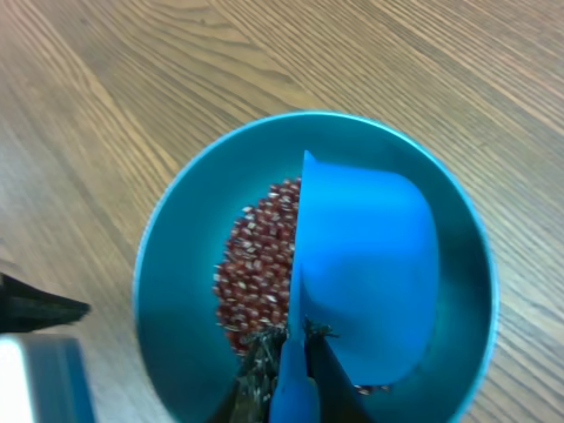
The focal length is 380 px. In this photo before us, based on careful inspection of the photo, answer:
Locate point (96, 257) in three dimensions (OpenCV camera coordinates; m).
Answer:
(-0.154, 0.039, 0.326)

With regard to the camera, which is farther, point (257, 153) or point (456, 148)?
point (456, 148)

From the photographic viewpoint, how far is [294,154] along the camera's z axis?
220mm

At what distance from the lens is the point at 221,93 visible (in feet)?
1.079

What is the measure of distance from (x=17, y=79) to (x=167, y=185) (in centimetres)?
22.0

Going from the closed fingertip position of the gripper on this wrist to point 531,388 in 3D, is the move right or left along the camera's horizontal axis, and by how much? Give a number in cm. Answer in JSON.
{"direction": "right", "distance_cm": 14.8}

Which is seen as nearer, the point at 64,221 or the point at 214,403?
the point at 214,403

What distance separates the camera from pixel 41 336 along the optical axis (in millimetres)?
109

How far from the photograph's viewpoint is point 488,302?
0.152 metres

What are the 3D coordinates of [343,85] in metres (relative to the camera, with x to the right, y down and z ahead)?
(0.049, -0.101, 0.300)

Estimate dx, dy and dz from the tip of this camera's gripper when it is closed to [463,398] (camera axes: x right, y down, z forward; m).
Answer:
(0.067, 0.040, 0.051)

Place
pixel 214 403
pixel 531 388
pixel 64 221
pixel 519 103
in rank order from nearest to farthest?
pixel 214 403
pixel 531 388
pixel 519 103
pixel 64 221

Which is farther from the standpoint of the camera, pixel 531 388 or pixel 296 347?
pixel 531 388

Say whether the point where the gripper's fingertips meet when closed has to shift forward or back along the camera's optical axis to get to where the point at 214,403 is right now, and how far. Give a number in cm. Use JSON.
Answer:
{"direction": "forward", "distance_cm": 10.1}

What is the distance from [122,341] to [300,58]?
269mm

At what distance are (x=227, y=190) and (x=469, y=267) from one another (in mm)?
136

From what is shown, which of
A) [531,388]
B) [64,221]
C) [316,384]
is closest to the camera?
[316,384]

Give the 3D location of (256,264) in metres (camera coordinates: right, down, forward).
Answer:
(-0.015, 0.032, 0.233)

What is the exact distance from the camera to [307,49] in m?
0.316

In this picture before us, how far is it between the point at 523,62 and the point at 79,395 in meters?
0.324

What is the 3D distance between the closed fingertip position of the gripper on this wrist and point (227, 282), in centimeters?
14.7

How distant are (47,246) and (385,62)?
32.6 cm

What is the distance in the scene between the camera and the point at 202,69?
0.339 meters

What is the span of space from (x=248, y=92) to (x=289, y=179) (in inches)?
4.83

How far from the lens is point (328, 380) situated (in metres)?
0.066

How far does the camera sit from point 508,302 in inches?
9.32

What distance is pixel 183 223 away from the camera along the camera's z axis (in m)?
0.216
